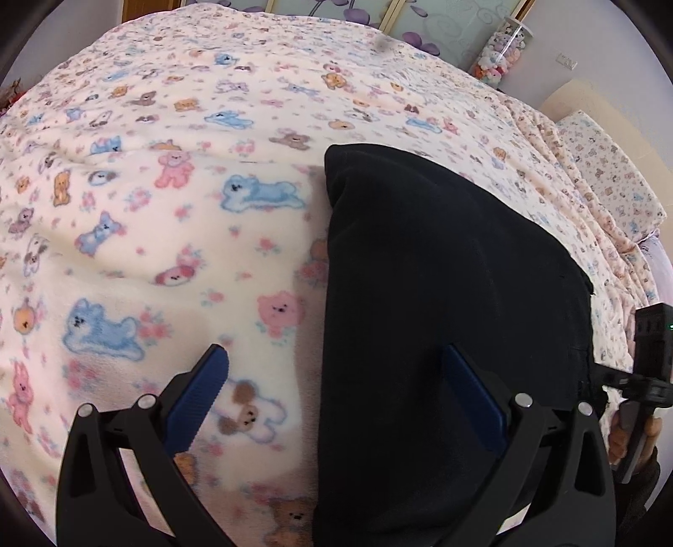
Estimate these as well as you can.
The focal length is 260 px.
what depth is the point at 209,461 at It's roughly 3.3 in from the lens.
If I'm looking through this camera, how far away is the pants seen at 442,295? The pants seen at 442,295 sits about 4.5 in away.
closest to cam between the point at 450,117 and the bed seen at 177,253? That's the bed seen at 177,253.
Of the two, the point at 200,99 and the point at 405,466, which is closest to the camera? The point at 405,466.
The point at 445,202 — depth? The point at 445,202 sits about 5.4 in away.
I'm wondering how far the bed seen at 177,253 is from the pants seen at 442,295. I'd say 5.8 in.
